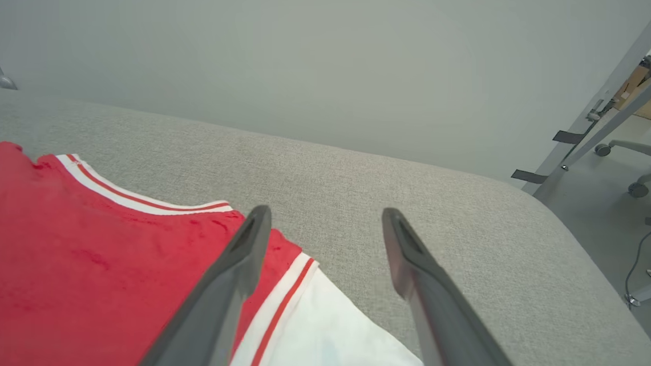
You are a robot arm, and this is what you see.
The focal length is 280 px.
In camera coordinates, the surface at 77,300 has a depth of 5.7 inches.
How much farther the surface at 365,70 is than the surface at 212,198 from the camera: 8.6 inches.
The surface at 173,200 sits 8.5 inches from the camera.
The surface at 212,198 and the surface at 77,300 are 4.2 inches apart.
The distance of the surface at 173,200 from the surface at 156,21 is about 15.1 inches.
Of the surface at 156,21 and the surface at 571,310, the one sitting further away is the surface at 156,21.
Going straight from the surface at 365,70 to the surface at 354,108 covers 2.5 inches.
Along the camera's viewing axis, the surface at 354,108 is 19.1 inches out.
